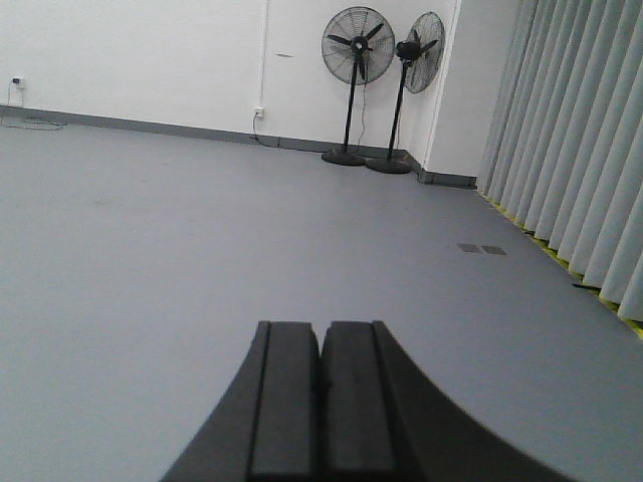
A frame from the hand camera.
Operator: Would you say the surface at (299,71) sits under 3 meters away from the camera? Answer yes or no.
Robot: No
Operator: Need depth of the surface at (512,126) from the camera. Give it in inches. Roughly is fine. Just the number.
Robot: 132
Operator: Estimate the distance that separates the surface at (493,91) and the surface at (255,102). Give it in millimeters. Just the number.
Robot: 1999
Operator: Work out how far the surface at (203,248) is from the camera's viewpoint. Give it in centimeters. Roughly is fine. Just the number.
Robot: 235
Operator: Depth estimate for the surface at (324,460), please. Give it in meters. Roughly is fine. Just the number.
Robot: 0.09
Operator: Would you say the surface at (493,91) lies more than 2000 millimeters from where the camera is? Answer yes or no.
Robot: Yes
